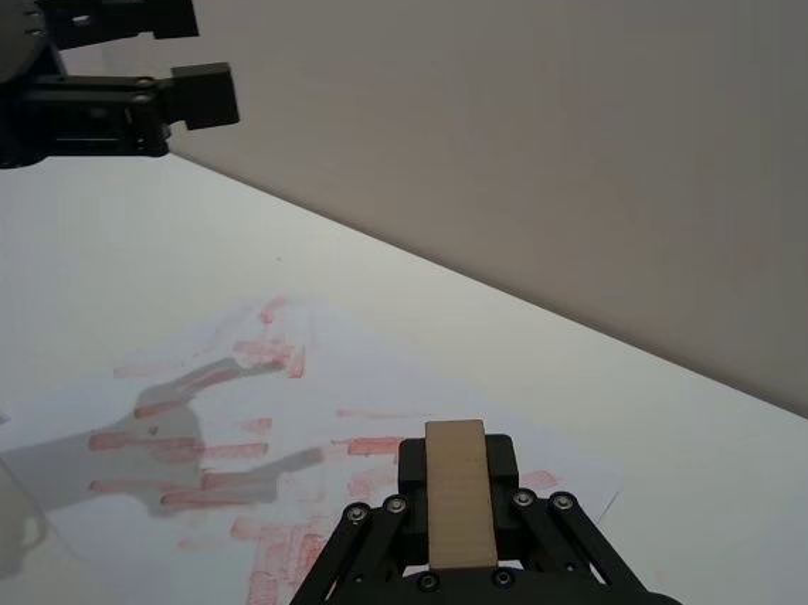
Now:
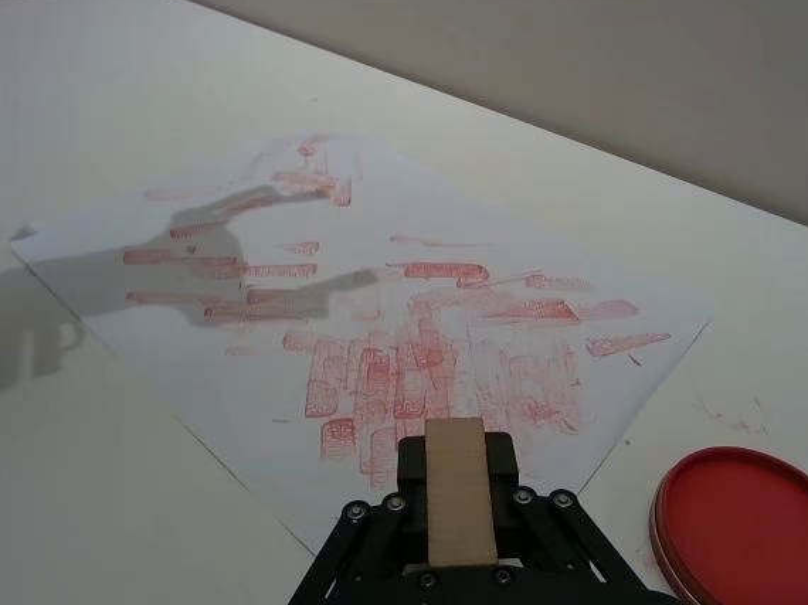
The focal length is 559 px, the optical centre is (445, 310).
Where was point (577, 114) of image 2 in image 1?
[514, 272]
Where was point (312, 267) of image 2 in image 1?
[264, 446]
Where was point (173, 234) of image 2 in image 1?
[138, 414]
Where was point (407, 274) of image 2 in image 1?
[350, 451]
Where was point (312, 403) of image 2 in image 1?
[254, 597]
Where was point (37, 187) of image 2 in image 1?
[14, 366]
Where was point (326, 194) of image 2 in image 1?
[282, 365]
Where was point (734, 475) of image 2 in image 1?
out of view
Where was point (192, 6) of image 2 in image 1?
[172, 159]
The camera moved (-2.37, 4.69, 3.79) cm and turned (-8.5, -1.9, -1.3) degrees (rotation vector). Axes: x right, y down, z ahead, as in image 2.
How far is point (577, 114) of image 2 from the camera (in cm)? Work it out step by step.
In image 1: (514, 272)
Lens distortion: small
Corrected for the turn = (514, 272) rotated by (8.5, 1.9, 1.3) degrees = (536, 189)
Shift in y = 189 - 114 = 75 px
Pixels from centre = 189 - 310 = -121 px
Depth = (focal length × move down - pixels from centre × move ahead) / shift = (559 × 4.69 - (-121) × 3.79) / 75 = (2621.71 - (-458.59)) / 75 = 3080.3 / 75 = 41.1 cm
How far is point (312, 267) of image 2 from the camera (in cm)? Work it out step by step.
In image 1: (264, 446)
Lens distortion: small
Corrected for the turn = (264, 446) rotated by (8.5, 1.9, 1.3) degrees = (286, 356)
Shift in y = 356 - 267 = 89 px
Pixels from centre = 356 - 310 = 46 px
Depth = (focal length × move down - pixels from centre × move ahead) / shift = (559 × 4.69 - 46 × 3.79) / 89 = (2621.71 - 174.34) / 89 = 2447.37 / 89 = 27.5 cm
